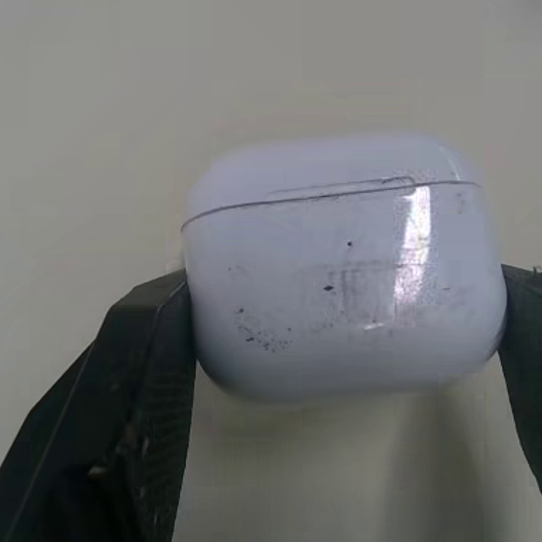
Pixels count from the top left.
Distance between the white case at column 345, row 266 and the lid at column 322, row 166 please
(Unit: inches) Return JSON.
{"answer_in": 0.7}
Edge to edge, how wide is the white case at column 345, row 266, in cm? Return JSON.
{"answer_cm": 4.8}
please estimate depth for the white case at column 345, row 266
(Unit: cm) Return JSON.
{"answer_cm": 8.2}
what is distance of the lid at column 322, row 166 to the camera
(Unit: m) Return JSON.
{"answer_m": 0.089}
